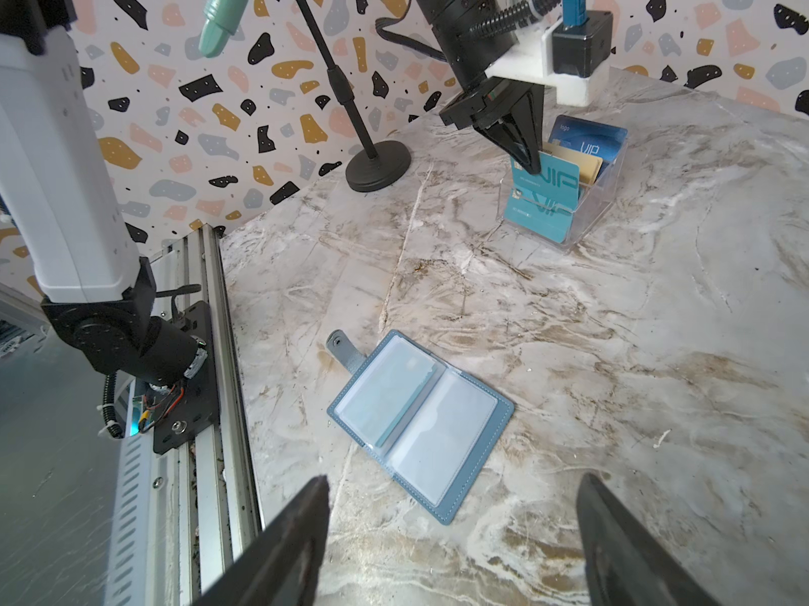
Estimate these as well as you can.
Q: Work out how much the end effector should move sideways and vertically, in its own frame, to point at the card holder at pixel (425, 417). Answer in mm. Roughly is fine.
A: Move 22 mm left and 137 mm down.
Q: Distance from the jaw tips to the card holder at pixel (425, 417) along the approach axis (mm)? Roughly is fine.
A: About 164 mm, forward only.
